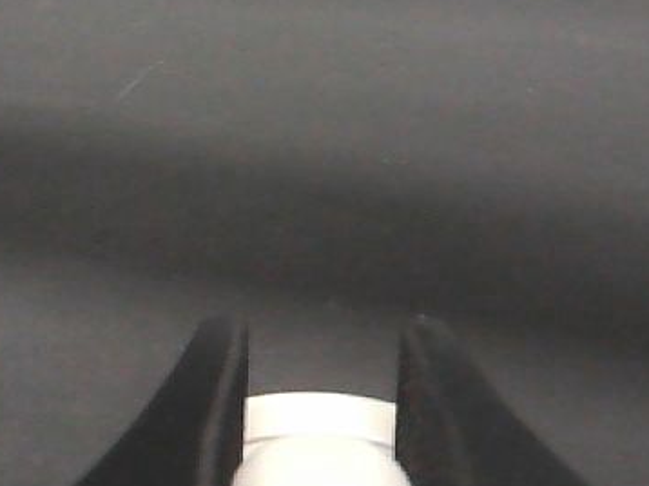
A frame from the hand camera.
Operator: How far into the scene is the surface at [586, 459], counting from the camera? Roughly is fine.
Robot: about 26cm
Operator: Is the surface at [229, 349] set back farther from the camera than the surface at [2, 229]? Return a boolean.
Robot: false
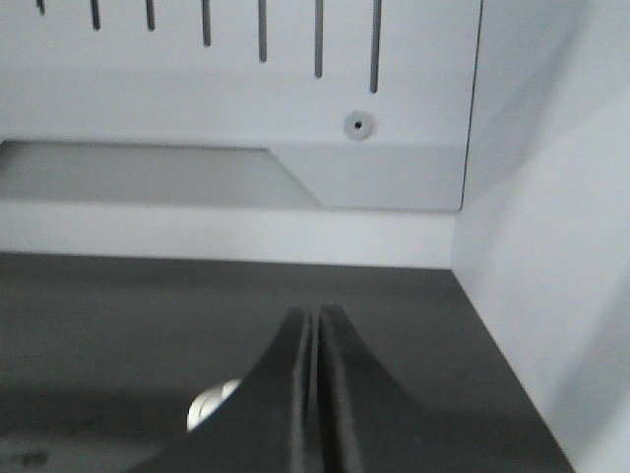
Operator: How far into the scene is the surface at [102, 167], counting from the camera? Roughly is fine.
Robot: about 94cm
